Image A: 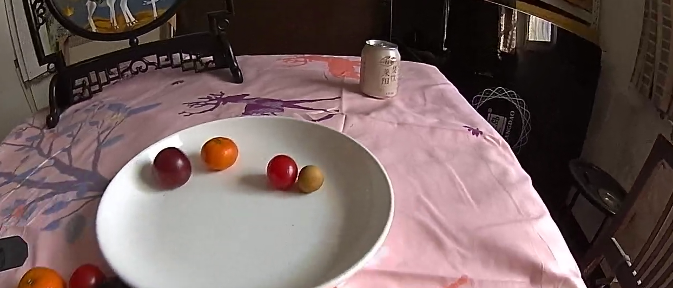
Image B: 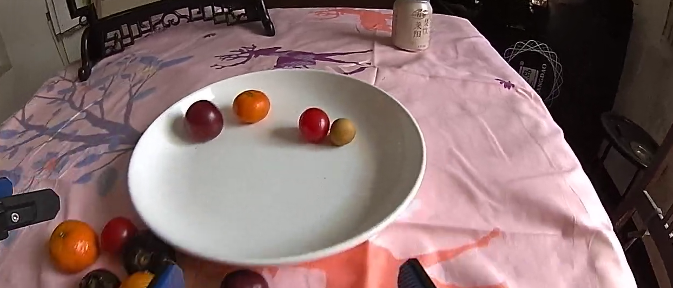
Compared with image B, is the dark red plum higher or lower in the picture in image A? lower
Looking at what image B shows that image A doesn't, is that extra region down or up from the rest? down
